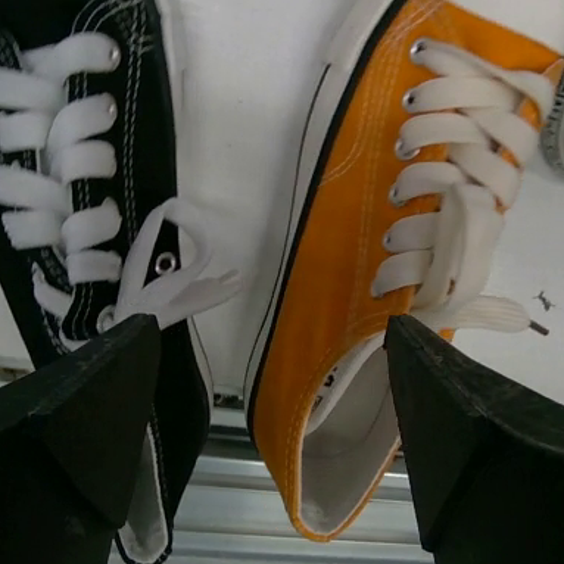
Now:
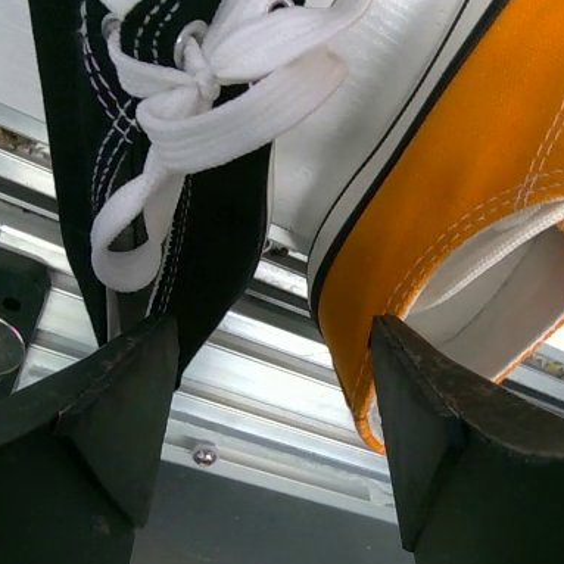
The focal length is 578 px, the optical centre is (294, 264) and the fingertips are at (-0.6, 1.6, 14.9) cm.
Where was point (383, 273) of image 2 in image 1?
[283, 405]
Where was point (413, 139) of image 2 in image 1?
[281, 311]
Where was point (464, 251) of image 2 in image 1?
[328, 381]
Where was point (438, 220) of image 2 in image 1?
[306, 364]
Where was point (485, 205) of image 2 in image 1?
[331, 349]
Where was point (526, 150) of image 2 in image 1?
[344, 307]
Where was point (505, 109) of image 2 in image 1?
[327, 283]
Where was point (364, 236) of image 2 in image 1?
[268, 380]
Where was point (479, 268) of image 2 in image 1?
[339, 392]
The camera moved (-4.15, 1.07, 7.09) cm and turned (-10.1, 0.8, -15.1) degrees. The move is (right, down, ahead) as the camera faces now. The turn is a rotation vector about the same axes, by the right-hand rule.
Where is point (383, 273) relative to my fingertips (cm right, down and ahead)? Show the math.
In image 1: (283, 405)
Lens distortion: small
With the camera's turn undone = (283, 405) rotated by (10.1, -0.8, 15.1) degrees = (253, 293)
Parallax in x = 253 - 383 = -130 px
Pixels from centre = 253 - 294 = -41 px
Depth = (focal length * move right - pixels from centre * move ahead) / parallax = (578 * (-4.15) - (-41) * 7.09) / (-130) = (-2398.7 - (-290.69)) / (-130) = -2108.01 / (-130) = 16.2 cm
Right of the camera = (x - centre x) * depth / focal length = (383 - 294) * 16.2 / 578 = 2.5 cm
Down from the camera = (y - centre y) * depth / focal length = (273 - 264) * 16.2 / 578 = 0.3 cm
From the fingertips = (right, down, depth) - fingertips = (2.5, 0.3, 16.2) - (-0.6, 1.6, 14.9) = (3.1, -1.3, 1.3) cm
Between the fingers? no
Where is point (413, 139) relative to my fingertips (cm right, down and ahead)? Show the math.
In image 1: (281, 311)
Lens distortion: small
With the camera's turn undone = (281, 311) rotated by (10.1, -0.8, 15.1) degrees = (275, 204)
Parallax in x = 275 - 413 = -138 px
Pixels from centre = 275 - 294 = -19 px
Depth = (focal length * move right - pixels from centre * move ahead) / parallax = (578 * (-4.15) - (-19) * 7.09) / (-138) = (-2398.7 - (-134.71)) / (-138) = -2263.99 / (-138) = 16.4 cm
Right of the camera = (x - centre x) * depth / focal length = (413 - 294) * 16.4 / 578 = 3.4 cm
Down from the camera = (y - centre y) * depth / focal length = (139 - 264) * 16.4 / 578 = -3.5 cm
From the fingertips = (right, down, depth) - fingertips = (3.4, -3.5, 16.4) - (-0.6, 1.6, 14.9) = (4.0, -5.1, 1.5) cm
Between the fingers? no
